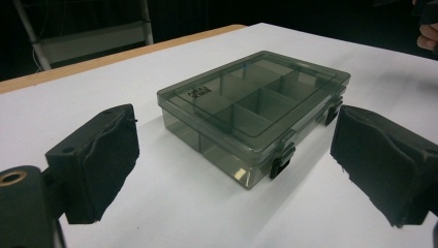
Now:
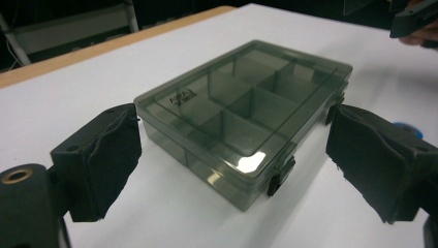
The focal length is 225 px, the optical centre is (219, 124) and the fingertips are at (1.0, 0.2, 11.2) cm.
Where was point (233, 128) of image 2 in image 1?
[242, 117]
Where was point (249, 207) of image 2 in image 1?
[253, 186]
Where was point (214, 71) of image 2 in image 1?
[226, 74]
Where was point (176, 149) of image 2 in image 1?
[191, 136]
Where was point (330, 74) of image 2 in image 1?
[328, 80]
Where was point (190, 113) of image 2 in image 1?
[205, 104]
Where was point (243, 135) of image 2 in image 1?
[249, 123]
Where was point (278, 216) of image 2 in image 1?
[279, 195]
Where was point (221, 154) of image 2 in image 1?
[230, 134]
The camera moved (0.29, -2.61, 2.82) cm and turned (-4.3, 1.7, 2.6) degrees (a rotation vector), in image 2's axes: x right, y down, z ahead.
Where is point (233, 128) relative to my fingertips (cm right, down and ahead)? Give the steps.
Same point in image 1: (242, 117)
Lens distortion: small
Corrected for the turn = (242, 117) rotated by (4.3, -1.7, -2.6) degrees = (235, 99)
Disparity in y = 99 - 128 = -29 px
Pixels from centre = 99 - 124 = -25 px
Depth = (focal length · move down - pixels from centre · move ahead) / disparity = (225 · (-2.61) - (-25) · 2.82) / (-29) = (-587.25 - (-70.5)) / (-29) = -516.75 / (-29) = 17.8 cm
Right of the camera = (x - centre x) · depth / focal length = (233 - 219) · 17.8 / 225 = 1.1 cm
Down from the camera = (y - centre y) · depth / focal length = (128 - 124) · 17.8 / 225 = 0.3 cm
From the fingertips = (right, down, depth) - fingertips = (1.1, 0.3, 17.8) - (1.0, 0.2, 11.2) = (0.1, 0.1, 6.6) cm
Would the fingertips close on that exact spot? no
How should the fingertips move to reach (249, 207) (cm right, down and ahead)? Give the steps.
Same point in image 1: (253, 186)
Lens distortion: small
Corrected for the turn = (253, 186) rotated by (4.3, -1.7, -2.6) degrees = (248, 167)
Disparity in y = 167 - 207 = -40 px
Pixels from centre = 167 - 124 = 43 px
Depth = (focal length · move down - pixels from centre · move ahead) / disparity = (225 · (-2.61) - 43 · 2.82) / (-40) = (-587.25 - 121.26) / (-40) = -708.51 / (-40) = 17.7 cm
Right of the camera = (x - centre x) · depth / focal length = (249 - 219) · 17.7 / 225 = 2.4 cm
Down from the camera = (y - centre y) · depth / focal length = (207 - 124) · 17.7 / 225 = 6.5 cm
From the fingertips = (right, down, depth) - fingertips = (2.4, 6.5, 17.7) - (1.0, 0.2, 11.2) = (1.4, 6.3, 6.5) cm
Would the fingertips close on that exact spot? no
